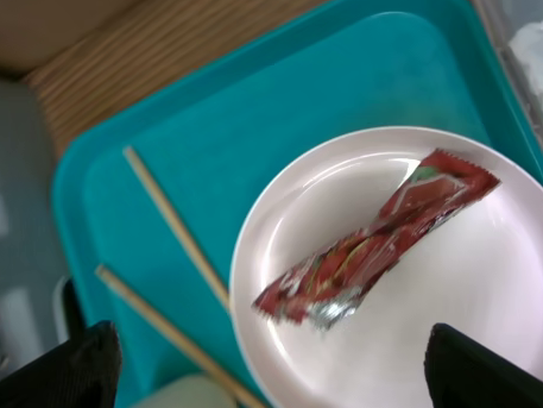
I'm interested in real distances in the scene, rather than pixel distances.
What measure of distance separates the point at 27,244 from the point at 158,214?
9.0 cm

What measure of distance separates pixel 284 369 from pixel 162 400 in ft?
0.241

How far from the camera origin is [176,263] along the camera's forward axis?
0.272 metres

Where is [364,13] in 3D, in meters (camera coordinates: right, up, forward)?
(0.055, 0.114, 0.229)

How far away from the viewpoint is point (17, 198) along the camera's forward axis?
267 mm

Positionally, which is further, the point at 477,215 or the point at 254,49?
the point at 254,49

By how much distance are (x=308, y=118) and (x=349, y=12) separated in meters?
0.066

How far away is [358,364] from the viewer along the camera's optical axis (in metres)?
0.232

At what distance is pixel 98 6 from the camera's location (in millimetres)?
271

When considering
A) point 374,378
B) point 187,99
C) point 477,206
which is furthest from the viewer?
point 187,99

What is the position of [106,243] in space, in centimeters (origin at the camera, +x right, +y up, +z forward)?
(-12.4, -2.9, 28.9)

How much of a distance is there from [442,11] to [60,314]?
12.14 inches

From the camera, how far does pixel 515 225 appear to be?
0.197 m

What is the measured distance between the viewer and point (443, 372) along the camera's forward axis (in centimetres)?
8.6

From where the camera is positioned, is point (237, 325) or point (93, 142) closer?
point (237, 325)

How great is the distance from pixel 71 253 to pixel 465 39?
29.4 centimetres

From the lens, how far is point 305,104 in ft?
0.805

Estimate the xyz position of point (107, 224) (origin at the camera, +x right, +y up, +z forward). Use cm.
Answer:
(-12.3, -1.5, 28.9)

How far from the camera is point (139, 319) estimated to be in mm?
281

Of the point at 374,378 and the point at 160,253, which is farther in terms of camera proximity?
the point at 160,253

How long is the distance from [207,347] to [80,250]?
12.0 cm

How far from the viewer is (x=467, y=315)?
214 mm

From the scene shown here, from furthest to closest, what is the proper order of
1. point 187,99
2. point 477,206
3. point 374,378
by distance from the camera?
point 187,99
point 374,378
point 477,206
